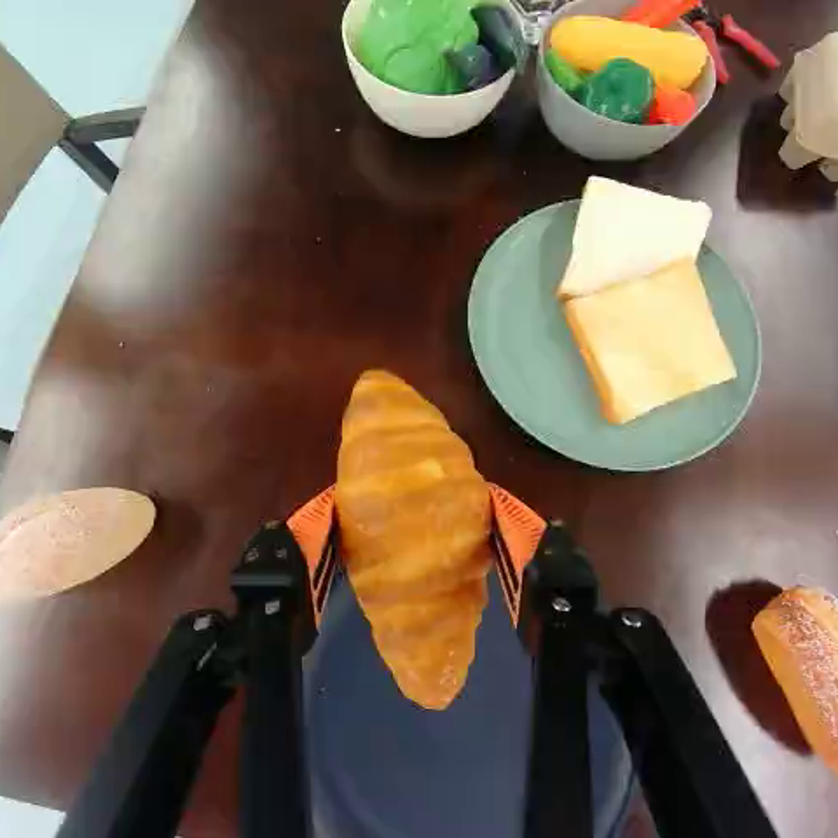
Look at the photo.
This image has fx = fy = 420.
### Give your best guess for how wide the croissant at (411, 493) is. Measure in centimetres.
Probably around 5.7 centimetres.

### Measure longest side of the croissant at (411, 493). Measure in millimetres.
126 millimetres, roughly.

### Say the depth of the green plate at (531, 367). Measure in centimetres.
That's 36.2 centimetres.

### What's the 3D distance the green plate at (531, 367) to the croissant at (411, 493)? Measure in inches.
~9.5 inches

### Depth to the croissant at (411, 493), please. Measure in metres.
The depth is 0.159 metres.

